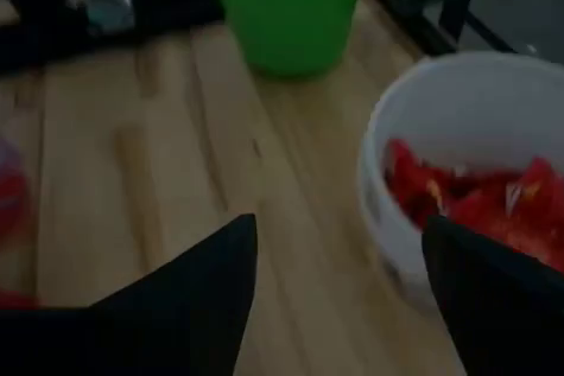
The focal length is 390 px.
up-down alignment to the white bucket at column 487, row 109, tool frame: Up: 0.005 m.
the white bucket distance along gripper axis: 0.138 m.
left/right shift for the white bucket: Right: 0.100 m.
